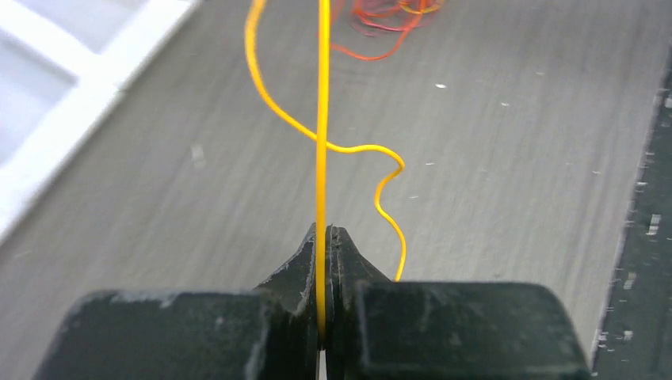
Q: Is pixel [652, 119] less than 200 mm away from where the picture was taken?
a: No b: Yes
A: a
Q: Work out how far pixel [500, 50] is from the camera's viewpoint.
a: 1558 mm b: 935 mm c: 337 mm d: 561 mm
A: c
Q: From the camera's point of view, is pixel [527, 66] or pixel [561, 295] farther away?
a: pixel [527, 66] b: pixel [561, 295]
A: a
